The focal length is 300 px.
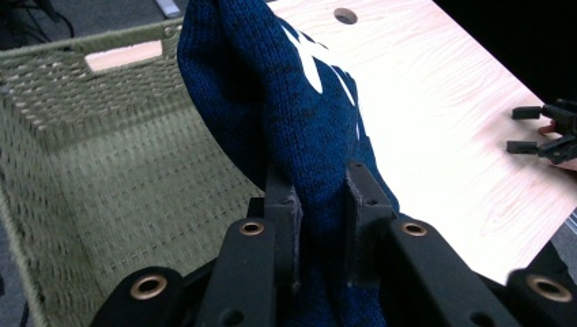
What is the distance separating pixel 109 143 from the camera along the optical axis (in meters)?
0.365

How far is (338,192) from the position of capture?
9.2cm

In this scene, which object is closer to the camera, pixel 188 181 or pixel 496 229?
pixel 188 181

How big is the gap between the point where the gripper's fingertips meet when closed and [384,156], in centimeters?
36.4

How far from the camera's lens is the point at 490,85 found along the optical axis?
585mm

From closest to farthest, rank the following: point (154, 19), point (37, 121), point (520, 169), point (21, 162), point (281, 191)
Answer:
point (281, 191)
point (21, 162)
point (37, 121)
point (520, 169)
point (154, 19)

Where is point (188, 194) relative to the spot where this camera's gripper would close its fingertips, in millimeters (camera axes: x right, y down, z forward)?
(-131, 29, 244)

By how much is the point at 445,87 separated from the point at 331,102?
537 mm

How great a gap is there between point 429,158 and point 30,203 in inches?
19.47

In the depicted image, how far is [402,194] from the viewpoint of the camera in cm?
42.7

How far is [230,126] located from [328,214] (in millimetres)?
48

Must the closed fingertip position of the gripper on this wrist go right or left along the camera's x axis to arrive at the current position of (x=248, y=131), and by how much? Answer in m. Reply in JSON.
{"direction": "left", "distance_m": 0.025}

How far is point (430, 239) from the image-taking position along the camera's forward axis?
0.222 feet

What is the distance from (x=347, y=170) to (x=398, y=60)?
536 millimetres

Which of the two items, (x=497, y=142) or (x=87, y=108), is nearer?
(x=87, y=108)

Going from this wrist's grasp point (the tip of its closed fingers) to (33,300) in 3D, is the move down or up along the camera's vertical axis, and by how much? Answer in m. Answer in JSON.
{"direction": "down", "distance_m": 0.081}

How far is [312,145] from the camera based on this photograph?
3.52 inches

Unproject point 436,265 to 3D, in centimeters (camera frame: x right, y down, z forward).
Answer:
(3.0, 2.0, 5.9)

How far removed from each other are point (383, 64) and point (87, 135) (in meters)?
0.483

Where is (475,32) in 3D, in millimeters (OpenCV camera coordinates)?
(622, -438, 973)

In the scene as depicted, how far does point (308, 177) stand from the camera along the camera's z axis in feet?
0.290

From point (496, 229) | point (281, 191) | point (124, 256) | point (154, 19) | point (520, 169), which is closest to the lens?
point (281, 191)

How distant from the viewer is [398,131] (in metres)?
0.479

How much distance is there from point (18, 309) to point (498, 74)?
1328 millimetres

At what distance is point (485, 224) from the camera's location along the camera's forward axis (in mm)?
435

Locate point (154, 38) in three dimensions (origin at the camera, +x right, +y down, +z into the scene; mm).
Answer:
(-151, -141, 332)

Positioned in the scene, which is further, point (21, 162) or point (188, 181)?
point (188, 181)
